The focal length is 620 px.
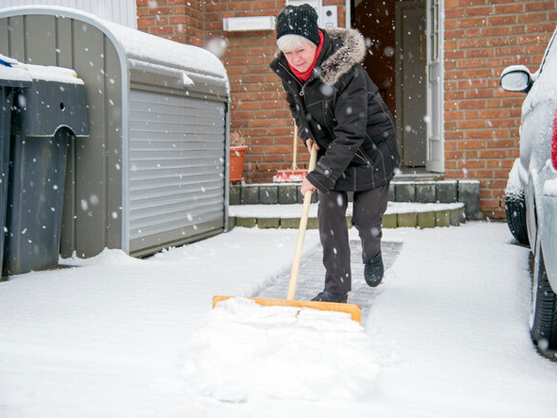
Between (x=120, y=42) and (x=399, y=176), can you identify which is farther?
(x=399, y=176)

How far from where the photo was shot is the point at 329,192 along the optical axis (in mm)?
2980

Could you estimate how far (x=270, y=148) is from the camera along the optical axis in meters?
6.72

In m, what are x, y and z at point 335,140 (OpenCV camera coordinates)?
(0.25, -0.31, 2.75)

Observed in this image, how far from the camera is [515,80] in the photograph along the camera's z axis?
10.3ft

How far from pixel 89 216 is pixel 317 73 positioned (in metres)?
1.99

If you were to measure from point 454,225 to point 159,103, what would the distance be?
9.47ft

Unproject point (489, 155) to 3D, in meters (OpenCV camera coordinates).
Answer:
(2.06, -0.52, 6.04)

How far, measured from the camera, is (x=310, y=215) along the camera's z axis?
5.28 metres

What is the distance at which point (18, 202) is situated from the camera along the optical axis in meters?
3.60

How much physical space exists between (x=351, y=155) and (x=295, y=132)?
3.74 metres

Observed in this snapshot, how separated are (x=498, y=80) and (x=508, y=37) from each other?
42cm

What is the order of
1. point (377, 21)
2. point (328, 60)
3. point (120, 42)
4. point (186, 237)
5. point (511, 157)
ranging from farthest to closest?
point (377, 21) > point (511, 157) > point (186, 237) > point (120, 42) > point (328, 60)

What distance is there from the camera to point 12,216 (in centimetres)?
358

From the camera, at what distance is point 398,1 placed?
9.98 metres

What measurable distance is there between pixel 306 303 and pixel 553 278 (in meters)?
0.87

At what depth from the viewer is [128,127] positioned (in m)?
3.92

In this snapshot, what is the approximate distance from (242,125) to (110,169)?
2.99 m

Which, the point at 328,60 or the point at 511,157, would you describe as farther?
the point at 511,157

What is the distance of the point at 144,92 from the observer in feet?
13.5

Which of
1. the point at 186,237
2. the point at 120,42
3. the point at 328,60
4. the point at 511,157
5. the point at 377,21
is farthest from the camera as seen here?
the point at 377,21

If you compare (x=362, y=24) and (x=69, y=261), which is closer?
(x=69, y=261)

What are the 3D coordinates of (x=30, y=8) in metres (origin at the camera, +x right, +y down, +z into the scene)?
(-1.56, -1.26, 3.89)
